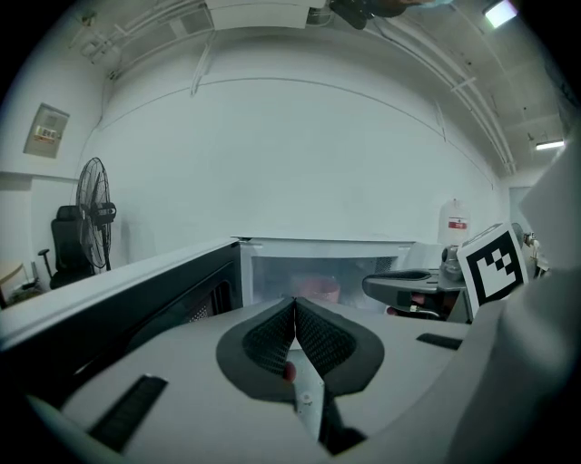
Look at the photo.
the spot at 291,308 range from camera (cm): 9.6
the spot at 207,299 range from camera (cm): 12.0
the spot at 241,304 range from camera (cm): 18.4
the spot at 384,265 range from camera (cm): 25.8
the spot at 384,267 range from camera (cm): 25.8
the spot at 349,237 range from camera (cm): 21.2
